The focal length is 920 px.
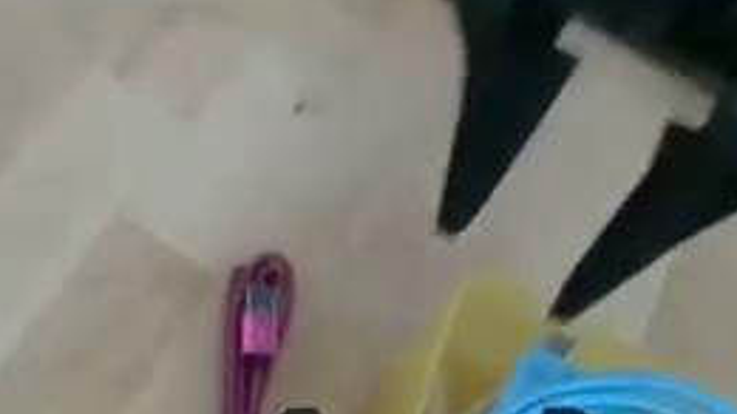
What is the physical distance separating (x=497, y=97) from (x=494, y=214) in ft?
0.54

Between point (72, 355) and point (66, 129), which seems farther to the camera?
point (66, 129)

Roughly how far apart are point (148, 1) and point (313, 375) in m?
0.18

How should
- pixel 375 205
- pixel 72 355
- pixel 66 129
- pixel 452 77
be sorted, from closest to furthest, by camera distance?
1. pixel 72 355
2. pixel 66 129
3. pixel 375 205
4. pixel 452 77

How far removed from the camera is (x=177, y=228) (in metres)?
0.38

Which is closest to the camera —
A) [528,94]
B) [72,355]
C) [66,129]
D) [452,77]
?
[528,94]

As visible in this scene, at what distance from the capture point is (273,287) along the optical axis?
377 mm

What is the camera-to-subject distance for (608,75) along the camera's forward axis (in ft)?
1.68

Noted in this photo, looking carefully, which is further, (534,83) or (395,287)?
(395,287)

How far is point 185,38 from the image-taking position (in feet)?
1.38

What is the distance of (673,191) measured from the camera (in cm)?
25.2

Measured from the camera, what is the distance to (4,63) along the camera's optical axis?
1.252 feet

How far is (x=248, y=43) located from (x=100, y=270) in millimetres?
132

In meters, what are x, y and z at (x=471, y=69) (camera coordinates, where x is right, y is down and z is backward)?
(0.031, -0.042, -0.287)

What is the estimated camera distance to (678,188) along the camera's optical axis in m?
0.25

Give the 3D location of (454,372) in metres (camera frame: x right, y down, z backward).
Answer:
(0.038, 0.074, -0.405)

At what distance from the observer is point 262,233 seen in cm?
39.6

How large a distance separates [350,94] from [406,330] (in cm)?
11.7

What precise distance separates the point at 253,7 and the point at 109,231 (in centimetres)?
13.5

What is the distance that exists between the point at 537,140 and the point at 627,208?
21.7 centimetres

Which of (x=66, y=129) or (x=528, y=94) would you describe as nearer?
(x=528, y=94)

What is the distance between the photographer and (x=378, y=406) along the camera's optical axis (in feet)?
1.26

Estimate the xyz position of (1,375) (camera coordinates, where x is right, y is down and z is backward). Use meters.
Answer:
(-0.137, 0.063, -0.333)
